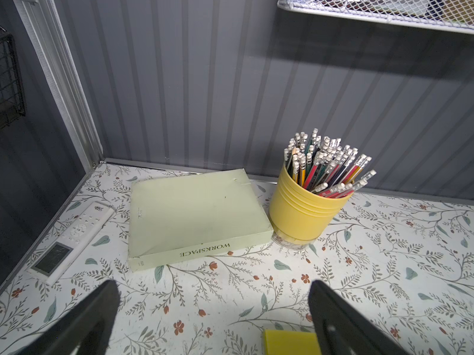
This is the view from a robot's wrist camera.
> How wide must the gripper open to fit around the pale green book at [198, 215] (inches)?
6.8 in, roughly.
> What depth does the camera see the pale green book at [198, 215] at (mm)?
I'd estimate 403 mm.
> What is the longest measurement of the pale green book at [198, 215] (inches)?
close to 10.4 in
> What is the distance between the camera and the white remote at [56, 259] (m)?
It's roughly 0.344 m from the lens.
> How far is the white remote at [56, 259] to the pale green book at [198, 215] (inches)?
Best guess: 10.0 in.
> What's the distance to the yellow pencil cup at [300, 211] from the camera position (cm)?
33.4 cm.
